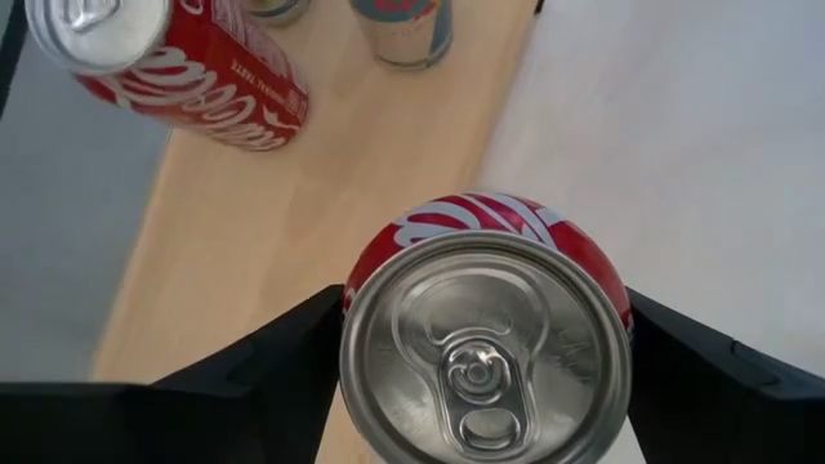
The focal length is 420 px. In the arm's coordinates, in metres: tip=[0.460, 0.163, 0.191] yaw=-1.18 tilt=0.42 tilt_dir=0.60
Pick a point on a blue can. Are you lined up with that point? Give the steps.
Blue can: at (405, 25)
Spot straight below the gripper: (454, 309)
Offset right in the picture ~ -0.022 m
Offset up in the picture ~ 0.122 m
Picture right, in the arm's axes = (cos(yaw), sin(yaw)) = (cos(-1.18), sin(-1.18)) = (0.381, -0.925)
Picture up, in the arm's axes = (-sin(yaw), cos(yaw)) = (0.925, 0.381)
Move = offset right * picture right + offset up * picture up = -0.022 * (0.381, -0.925) + 0.122 * (0.925, 0.381) = (0.104, 0.067) m
Target = tip + move = (0.460, 0.163) + (0.104, 0.067) = (0.564, 0.230) m
Length of the move = sqrt(0.104**2 + 0.067**2) = 0.124 m
Lined up (within 0.02 m)? 0.124 >= 0.02, so no
